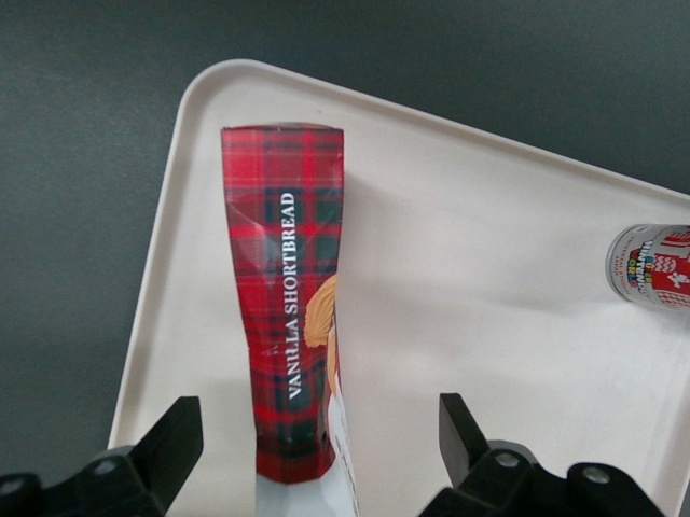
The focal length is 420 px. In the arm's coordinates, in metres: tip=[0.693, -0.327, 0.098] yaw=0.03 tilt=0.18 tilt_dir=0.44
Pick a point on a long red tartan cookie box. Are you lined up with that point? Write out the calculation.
Long red tartan cookie box: at (286, 312)
Where the gripper would land: (317, 397)
Error right in the picture ≈ -0.012 m
Error up in the picture ≈ 0.038 m
Picture right, in the arm's axes = (cos(yaw), sin(yaw)) = (cos(0.03), sin(0.03)) = (1.000, 0.030)
Picture up, in the arm's axes = (-sin(yaw), cos(yaw)) = (-0.030, 1.000)
Move = error right × picture right + error up × picture up = -0.012 × (1.000, 0.030) + 0.038 × (-0.030, 1.000) = (-0.013, 0.038) m
New position = tip + move = (0.693, -0.327) + (-0.013, 0.038) = (0.680, -0.289) m
Length of the move = √((-0.013)² + 0.038²) = 0.040 m
Lined up (within 0.02 m)? 0.040 ≥ 0.02, so no
